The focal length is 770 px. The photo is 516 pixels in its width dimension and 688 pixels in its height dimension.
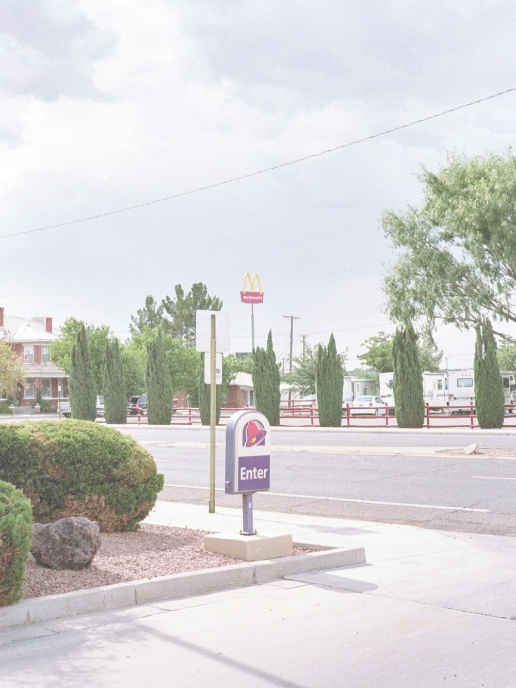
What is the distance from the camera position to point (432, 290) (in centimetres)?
2488

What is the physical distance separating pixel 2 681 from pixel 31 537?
2382mm

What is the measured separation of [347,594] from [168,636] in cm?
179

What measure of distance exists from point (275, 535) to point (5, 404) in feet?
217

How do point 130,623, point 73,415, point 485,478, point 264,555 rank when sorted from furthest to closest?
point 73,415 → point 485,478 → point 264,555 → point 130,623

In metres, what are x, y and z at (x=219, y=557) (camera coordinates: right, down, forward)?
(-0.37, 2.07, 7.52)

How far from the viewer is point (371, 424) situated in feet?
126

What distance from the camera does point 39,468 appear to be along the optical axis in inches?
311

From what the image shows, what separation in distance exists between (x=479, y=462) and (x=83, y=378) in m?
31.3

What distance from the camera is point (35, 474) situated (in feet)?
25.9

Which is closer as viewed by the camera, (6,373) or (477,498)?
(477,498)

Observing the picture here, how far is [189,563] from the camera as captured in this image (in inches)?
284

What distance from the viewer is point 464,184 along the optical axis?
22.4 m

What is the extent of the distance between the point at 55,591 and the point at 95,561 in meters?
0.98

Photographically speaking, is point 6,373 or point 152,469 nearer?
point 152,469

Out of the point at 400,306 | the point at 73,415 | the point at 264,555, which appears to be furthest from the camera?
the point at 73,415

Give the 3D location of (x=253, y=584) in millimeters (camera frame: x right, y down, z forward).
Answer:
(-40, 2166, 6965)

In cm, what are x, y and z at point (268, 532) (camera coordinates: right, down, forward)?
(10, 192, 788)

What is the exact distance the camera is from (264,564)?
7145mm

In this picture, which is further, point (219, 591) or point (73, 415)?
point (73, 415)

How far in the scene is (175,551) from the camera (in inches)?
308

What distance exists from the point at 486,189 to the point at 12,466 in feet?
55.2

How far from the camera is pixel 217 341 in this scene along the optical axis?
10.9m
